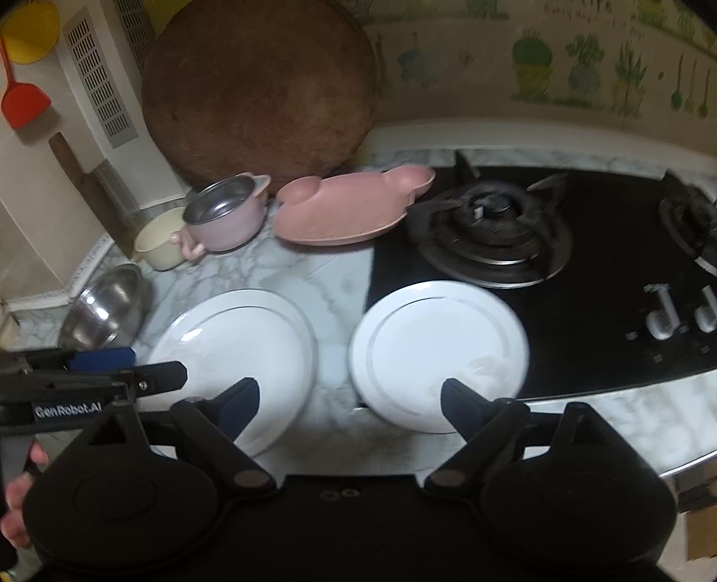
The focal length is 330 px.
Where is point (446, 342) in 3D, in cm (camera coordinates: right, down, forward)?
(8.5, 3.5, 29.4)

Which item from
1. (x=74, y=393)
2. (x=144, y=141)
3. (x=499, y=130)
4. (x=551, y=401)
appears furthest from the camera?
(x=499, y=130)

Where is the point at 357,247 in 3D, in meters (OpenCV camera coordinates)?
(0.006, -0.073, 0.427)

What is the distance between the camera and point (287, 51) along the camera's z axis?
1.156 ft

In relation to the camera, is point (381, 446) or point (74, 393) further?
point (381, 446)

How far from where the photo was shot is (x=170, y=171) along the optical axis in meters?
0.514

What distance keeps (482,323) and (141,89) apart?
0.628 m

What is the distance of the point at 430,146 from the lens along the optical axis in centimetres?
57.4

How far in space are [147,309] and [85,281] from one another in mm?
166

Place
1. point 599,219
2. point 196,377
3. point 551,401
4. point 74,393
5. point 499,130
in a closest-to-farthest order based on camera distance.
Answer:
point 74,393, point 551,401, point 196,377, point 599,219, point 499,130

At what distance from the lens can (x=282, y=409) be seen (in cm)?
29.7

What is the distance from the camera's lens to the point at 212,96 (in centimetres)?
40.1

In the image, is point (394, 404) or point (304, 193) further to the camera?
point (304, 193)

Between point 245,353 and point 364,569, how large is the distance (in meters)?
0.324

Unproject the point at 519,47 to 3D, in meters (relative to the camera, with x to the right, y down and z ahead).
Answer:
(0.287, -0.444, 0.393)

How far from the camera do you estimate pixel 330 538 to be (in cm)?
4.3

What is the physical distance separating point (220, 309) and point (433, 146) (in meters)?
0.482

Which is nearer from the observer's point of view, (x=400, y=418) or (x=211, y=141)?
(x=400, y=418)

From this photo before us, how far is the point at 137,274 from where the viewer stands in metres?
0.412

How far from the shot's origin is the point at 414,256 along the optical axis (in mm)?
387

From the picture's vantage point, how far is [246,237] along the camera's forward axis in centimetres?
47.0

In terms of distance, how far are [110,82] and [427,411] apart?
67.8cm

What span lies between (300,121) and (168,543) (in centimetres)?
51.7
